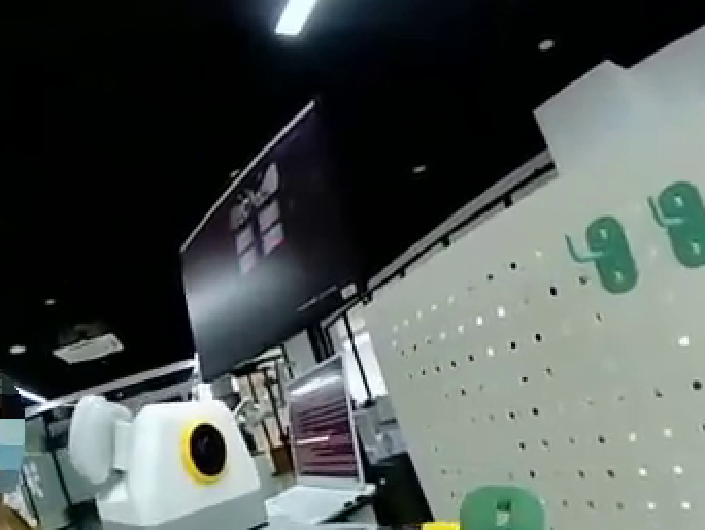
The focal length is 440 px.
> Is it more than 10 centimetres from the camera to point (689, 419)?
yes
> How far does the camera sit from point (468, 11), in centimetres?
231.2 centimetres
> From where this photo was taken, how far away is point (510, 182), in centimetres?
368.3 centimetres
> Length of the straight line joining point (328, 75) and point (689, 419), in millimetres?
2944 millimetres
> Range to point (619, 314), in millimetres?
213 millimetres
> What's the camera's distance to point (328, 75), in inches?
108.6 inches
